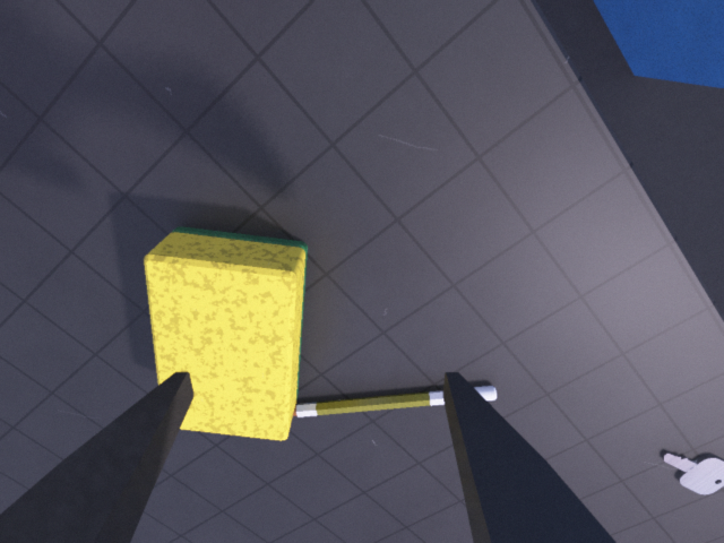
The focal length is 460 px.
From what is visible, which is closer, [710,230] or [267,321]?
[267,321]

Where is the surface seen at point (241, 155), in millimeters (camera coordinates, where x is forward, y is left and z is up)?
(198, 52, 50)

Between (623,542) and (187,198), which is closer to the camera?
(187,198)

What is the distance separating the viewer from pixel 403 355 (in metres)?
0.24

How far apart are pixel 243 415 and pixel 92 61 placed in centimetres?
16.7

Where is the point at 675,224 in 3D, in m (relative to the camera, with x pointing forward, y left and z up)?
(1.140, -0.786, 0.118)

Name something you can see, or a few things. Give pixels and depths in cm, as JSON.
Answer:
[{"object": "pencil", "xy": [380, 403], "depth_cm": 25.1}, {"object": "sponge", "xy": [230, 326], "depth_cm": 19.8}, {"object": "key", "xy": [698, 472], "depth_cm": 27.0}]

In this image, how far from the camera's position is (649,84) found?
1.00 meters

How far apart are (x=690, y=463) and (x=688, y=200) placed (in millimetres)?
1076

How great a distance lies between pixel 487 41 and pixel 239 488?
290 millimetres

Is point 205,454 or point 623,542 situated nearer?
point 205,454

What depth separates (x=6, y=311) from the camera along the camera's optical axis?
0.790 ft

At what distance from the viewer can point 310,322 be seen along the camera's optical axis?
0.776 feet

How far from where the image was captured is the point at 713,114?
3.349 ft

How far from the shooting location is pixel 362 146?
0.19 meters

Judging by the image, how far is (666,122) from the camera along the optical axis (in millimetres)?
1032

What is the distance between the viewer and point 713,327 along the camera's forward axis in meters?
0.23

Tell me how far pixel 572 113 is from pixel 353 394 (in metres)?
0.18
